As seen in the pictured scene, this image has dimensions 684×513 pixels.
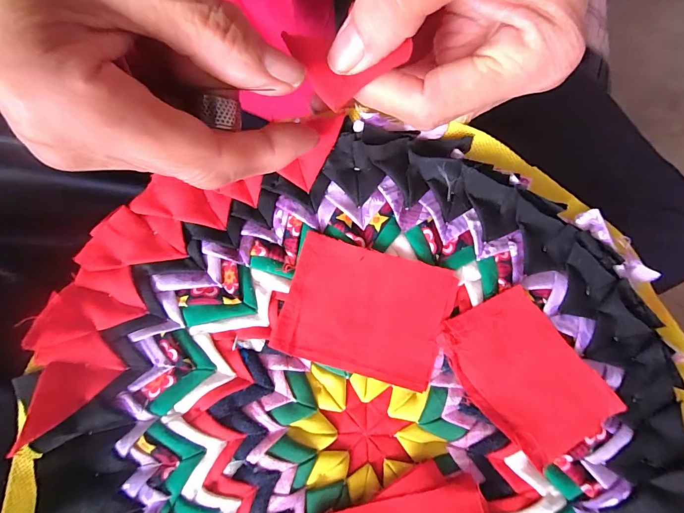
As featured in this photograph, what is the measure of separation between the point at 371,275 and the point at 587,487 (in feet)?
0.404

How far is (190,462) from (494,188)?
18.2 cm

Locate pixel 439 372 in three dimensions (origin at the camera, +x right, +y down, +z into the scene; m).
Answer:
(0.044, 0.052, 0.158)

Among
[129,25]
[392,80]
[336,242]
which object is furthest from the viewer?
[336,242]

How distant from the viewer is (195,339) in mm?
161

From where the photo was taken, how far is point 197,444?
0.152 m

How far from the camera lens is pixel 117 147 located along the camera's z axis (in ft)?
0.344

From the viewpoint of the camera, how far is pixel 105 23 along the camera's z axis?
0.337ft

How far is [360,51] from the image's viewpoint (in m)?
0.135

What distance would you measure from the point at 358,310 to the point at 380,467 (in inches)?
2.72

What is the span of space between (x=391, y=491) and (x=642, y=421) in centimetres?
11.0

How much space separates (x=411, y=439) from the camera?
15.6 cm

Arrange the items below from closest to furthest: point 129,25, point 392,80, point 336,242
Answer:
point 129,25
point 392,80
point 336,242

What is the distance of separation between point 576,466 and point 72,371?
21.6 cm

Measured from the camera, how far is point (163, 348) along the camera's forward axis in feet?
0.518

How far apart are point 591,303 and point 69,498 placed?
23.3 centimetres

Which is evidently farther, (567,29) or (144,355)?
(144,355)

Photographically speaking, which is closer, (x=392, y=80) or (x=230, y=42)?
(x=230, y=42)

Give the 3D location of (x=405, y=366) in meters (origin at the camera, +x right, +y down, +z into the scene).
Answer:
(0.028, 0.049, 0.156)

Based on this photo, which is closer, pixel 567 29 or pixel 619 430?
pixel 567 29

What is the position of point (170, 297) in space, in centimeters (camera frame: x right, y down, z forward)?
(-7.9, 1.9, 16.2)

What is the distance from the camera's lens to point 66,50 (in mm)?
91

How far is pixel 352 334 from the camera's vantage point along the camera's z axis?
157 millimetres
